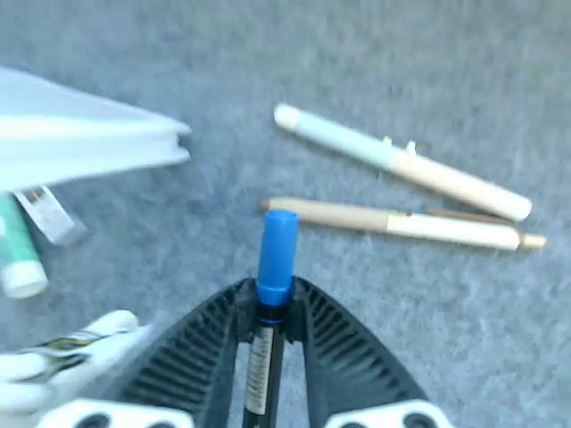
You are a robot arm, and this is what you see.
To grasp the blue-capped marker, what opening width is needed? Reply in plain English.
Approximately 0.4 inches.

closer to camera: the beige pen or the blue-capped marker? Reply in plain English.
The blue-capped marker is closer.

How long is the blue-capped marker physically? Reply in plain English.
It comes to about 1.2 inches.

